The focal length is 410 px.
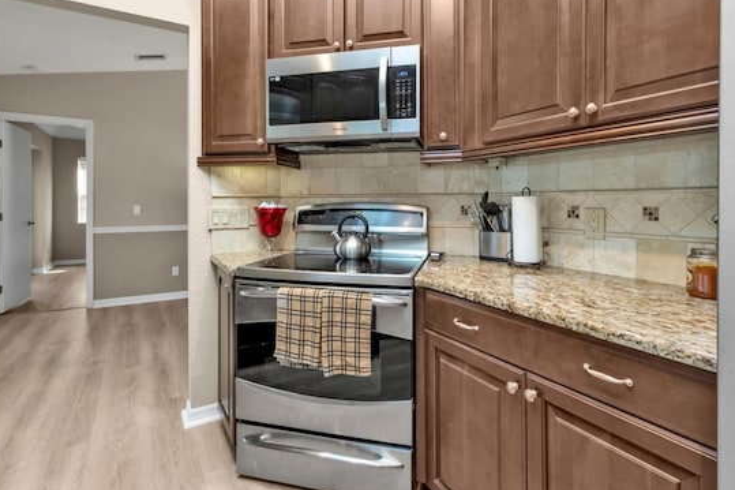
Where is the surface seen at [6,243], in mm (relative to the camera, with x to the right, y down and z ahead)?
(-3915, -24, 4506)

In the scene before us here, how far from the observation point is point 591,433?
982mm

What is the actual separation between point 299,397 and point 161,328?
2.90 m

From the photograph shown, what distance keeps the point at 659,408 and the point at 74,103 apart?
19.0 ft

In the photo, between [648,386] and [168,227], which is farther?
[168,227]

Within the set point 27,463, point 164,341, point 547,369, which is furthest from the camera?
point 164,341

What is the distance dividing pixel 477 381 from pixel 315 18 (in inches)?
68.6

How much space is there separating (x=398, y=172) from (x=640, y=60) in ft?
4.20

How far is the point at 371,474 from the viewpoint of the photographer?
64.1 inches

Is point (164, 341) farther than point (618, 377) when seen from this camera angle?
Yes

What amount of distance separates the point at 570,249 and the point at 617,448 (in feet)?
3.09

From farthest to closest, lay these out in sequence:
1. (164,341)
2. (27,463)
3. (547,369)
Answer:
(164,341) > (27,463) > (547,369)

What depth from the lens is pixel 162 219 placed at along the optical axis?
517 centimetres

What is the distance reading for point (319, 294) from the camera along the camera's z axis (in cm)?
159

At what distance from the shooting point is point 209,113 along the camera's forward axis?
2093 mm

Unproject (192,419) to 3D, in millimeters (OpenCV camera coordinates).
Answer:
(-944, 941, 2272)

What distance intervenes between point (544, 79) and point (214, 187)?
172 cm

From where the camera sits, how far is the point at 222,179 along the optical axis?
2272 millimetres

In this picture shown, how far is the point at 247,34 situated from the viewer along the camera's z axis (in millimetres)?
2003

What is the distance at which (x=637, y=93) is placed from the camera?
1.11m

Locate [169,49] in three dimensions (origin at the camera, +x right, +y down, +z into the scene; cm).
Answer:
(-198, -197, 405)

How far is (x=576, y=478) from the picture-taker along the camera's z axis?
1.02 meters

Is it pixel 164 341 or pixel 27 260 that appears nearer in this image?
pixel 164 341
